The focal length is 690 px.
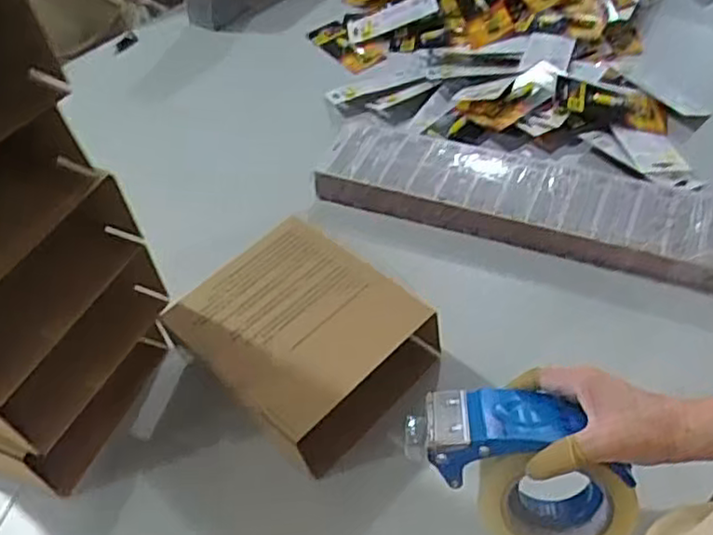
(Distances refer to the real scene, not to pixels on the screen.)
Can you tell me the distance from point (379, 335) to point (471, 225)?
26.4 cm

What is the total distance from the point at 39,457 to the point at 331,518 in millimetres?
271

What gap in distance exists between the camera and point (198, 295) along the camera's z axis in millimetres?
711

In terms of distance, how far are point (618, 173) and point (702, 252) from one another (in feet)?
0.501

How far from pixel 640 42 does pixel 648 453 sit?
2.397 feet

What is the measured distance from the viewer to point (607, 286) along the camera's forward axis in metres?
0.787

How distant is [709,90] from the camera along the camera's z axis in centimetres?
107.5

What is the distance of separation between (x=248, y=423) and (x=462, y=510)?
22.5cm

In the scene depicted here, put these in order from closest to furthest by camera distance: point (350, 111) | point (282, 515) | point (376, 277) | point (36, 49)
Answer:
point (36, 49)
point (282, 515)
point (376, 277)
point (350, 111)

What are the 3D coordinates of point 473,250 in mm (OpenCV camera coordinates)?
(145, -21, 859)

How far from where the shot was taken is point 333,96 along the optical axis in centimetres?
107.0

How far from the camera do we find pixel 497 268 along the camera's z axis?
0.839m

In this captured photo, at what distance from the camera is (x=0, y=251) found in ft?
1.966

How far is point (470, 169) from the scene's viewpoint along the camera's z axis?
0.861m

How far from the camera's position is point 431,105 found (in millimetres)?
978

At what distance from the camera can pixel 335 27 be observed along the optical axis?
46.34 inches

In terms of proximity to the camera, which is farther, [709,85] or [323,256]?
[709,85]

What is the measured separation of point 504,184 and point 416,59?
35.3cm

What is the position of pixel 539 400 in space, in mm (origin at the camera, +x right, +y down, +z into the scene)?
(143, 103, 538)

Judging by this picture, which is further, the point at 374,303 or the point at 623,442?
the point at 374,303

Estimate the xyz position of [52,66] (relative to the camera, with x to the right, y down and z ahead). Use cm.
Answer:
(-21.9, -14.4, 49.7)

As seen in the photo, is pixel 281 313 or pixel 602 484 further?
pixel 281 313

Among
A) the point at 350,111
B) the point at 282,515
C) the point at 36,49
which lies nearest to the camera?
the point at 36,49
